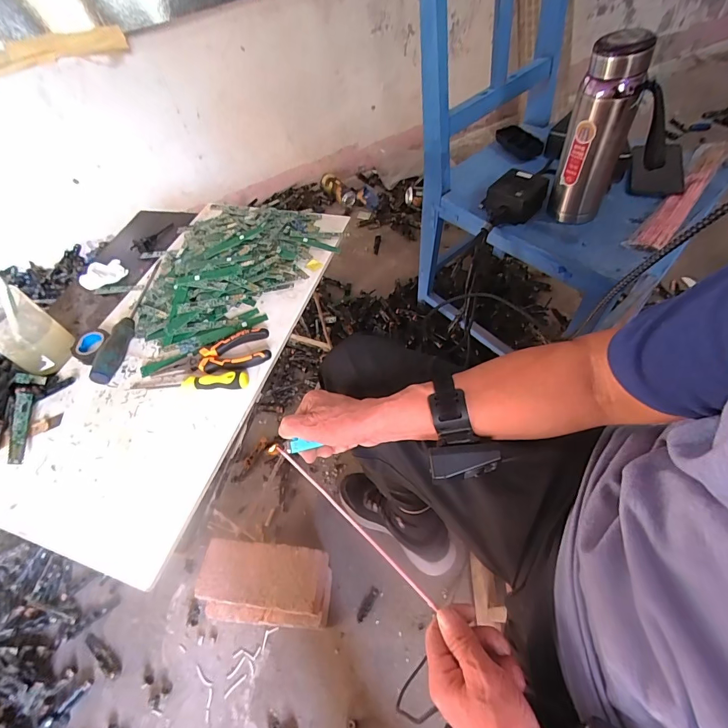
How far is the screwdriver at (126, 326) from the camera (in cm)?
57.7
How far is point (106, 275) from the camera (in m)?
0.64
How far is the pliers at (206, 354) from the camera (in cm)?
51.8
